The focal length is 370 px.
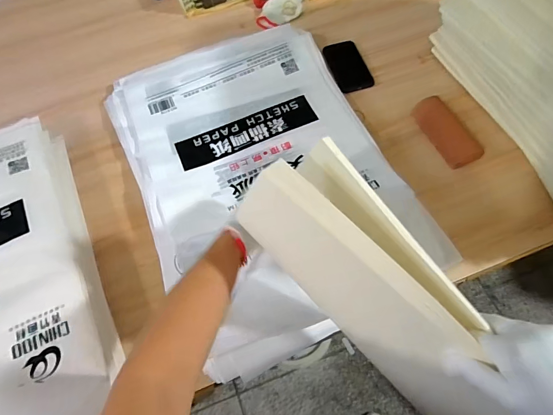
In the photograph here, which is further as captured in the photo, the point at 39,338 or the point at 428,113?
the point at 428,113

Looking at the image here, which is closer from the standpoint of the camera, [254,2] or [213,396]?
[254,2]

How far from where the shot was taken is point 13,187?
25.47 inches

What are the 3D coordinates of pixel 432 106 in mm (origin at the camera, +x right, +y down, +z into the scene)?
(314, -203, 732)

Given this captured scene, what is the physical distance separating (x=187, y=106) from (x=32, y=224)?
357 millimetres

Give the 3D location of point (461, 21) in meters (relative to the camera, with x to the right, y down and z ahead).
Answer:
(0.341, -0.344, 0.671)

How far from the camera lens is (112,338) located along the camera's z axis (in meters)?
0.549

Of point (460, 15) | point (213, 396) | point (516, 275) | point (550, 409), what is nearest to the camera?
point (550, 409)

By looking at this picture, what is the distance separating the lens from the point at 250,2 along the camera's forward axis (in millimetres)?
975

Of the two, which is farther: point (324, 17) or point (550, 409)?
point (324, 17)

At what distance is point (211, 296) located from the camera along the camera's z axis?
41.2 centimetres

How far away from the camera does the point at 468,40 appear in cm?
67.6

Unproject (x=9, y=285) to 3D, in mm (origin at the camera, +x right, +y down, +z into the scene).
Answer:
(-407, 119, 564)

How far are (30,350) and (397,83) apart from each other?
821mm

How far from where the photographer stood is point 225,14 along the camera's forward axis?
969 mm

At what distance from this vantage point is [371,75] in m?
0.812

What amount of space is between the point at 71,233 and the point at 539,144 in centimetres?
80.6

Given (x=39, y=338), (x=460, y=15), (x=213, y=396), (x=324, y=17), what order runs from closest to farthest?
(x=39, y=338)
(x=460, y=15)
(x=324, y=17)
(x=213, y=396)

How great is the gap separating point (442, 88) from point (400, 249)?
1.889 ft

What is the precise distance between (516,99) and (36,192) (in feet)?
2.780

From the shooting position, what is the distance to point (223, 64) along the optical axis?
2.639 ft

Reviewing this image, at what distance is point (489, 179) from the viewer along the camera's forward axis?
26.27 inches

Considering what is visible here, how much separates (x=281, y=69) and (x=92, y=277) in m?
0.548
